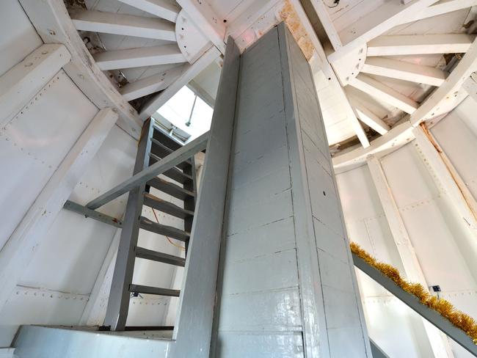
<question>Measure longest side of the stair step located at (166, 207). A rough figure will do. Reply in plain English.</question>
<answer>Based on the photo, the length of the stair step located at (166, 207) is estimated at 0.5 m.</answer>
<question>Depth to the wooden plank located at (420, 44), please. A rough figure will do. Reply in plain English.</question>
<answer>Judging by eye, the wooden plank located at (420, 44) is 2.8 m from the camera.</answer>
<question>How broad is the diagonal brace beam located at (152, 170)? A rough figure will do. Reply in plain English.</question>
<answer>The breadth of the diagonal brace beam located at (152, 170) is about 0.1 m.</answer>
